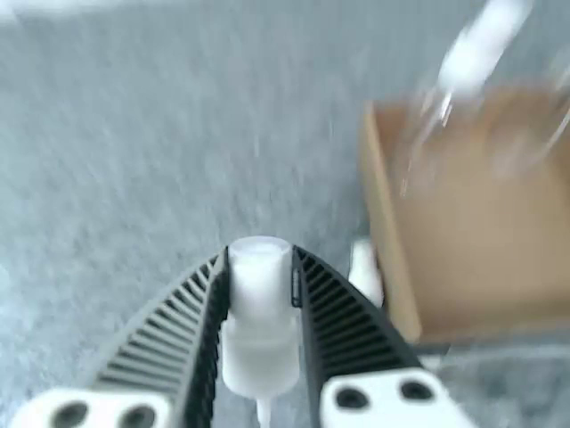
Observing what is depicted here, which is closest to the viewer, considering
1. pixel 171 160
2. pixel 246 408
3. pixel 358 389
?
pixel 358 389

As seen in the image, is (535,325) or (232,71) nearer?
(535,325)

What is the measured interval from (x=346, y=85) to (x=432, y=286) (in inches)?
9.38

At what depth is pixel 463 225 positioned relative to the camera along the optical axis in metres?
0.34

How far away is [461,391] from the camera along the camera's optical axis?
27.3cm

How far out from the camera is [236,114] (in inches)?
16.82

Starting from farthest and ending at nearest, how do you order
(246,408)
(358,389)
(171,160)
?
(171,160), (246,408), (358,389)

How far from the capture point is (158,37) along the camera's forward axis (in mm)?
488

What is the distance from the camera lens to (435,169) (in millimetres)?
363

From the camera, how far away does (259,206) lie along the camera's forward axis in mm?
368

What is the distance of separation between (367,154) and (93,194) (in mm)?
257

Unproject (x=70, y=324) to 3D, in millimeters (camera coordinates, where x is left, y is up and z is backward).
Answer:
(169, -85, -319)

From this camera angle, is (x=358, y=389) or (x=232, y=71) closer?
(x=358, y=389)

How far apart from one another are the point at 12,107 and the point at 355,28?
15.94 inches

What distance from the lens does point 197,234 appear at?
0.36 metres

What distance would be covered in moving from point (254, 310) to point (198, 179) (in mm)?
276

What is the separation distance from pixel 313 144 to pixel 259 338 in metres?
0.29

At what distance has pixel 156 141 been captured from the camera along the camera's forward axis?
0.41m

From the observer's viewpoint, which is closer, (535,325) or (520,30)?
(535,325)

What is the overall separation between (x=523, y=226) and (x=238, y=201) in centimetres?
24.3

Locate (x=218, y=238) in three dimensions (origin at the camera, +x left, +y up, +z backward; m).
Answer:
(0.058, -0.019, -0.352)

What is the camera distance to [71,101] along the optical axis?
1.472 ft

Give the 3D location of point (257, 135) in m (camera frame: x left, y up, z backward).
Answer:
(0.027, 0.083, -0.411)
